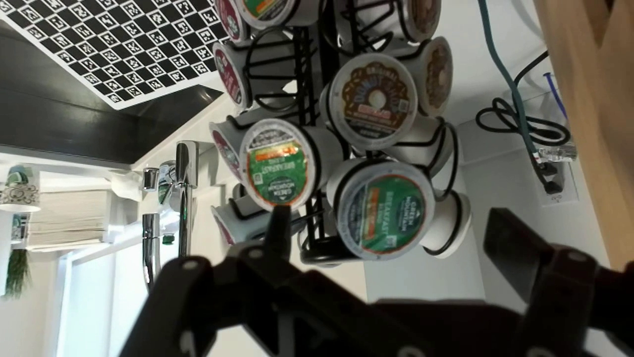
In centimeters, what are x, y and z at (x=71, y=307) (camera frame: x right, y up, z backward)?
(-142.8, -73.4, -209.0)

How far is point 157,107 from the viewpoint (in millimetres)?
996

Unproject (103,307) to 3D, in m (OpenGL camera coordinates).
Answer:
(-1.006, -0.594, -1.692)

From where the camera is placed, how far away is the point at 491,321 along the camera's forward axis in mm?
89

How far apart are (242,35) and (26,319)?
2629mm

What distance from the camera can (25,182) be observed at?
2.994 feet

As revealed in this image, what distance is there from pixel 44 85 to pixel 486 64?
3.420ft

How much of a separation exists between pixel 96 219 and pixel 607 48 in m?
1.35

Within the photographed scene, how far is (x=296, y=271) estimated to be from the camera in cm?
10.0

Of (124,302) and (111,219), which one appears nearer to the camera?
(111,219)

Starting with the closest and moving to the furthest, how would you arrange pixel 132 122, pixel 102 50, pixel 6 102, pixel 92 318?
pixel 102 50 < pixel 6 102 < pixel 132 122 < pixel 92 318

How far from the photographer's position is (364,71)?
7.37 inches

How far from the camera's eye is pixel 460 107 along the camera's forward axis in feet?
2.59

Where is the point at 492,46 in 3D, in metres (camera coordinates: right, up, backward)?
(0.238, 0.184, -0.502)

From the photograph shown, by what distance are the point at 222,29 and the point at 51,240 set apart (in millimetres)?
1092

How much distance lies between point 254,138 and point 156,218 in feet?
1.67

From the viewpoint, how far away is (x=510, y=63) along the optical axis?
2.118 feet

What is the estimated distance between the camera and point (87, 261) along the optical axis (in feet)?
6.46

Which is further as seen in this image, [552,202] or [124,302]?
[124,302]

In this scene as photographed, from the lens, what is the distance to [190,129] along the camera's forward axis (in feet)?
2.72

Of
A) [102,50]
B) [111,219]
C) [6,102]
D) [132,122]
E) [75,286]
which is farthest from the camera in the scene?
[75,286]

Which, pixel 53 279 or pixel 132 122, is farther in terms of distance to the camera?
pixel 53 279

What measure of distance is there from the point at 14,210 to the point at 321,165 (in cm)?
106.9
